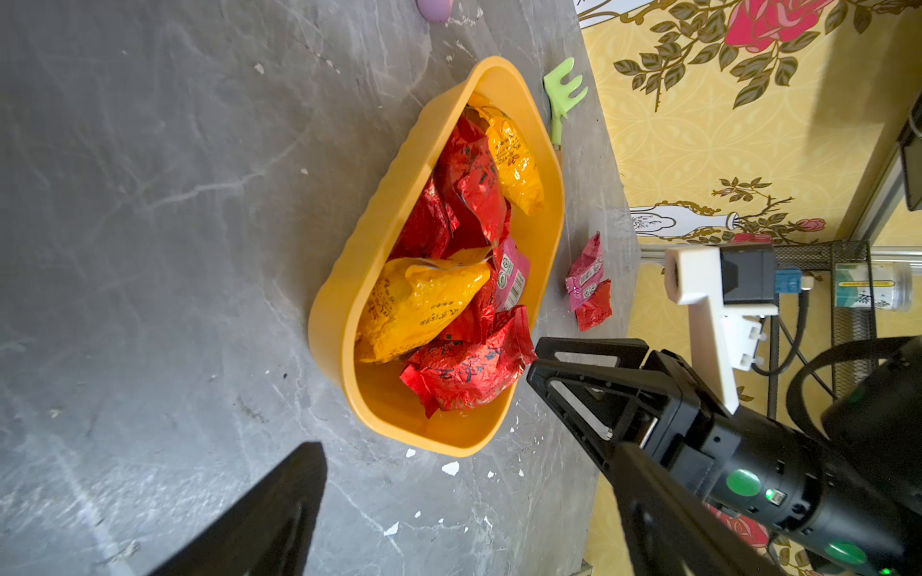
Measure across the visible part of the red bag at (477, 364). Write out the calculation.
Real size ≈ 9.2 cm
Endpoints: (414, 391), (531, 342)
Size in the image = √((531 − 414)² + (391 − 342)²) = 127 px
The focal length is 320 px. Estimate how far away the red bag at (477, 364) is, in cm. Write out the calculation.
Depth = focal length × real size / size in the image = 320 × 9.2 / 127 = 23.2 cm
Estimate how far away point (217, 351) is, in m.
0.162
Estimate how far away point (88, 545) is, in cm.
13.3
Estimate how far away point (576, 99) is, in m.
0.438
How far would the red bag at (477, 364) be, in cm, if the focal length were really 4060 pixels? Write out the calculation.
Depth = focal length × real size / size in the image = 4060 × 9.2 / 127 = 294.1 cm
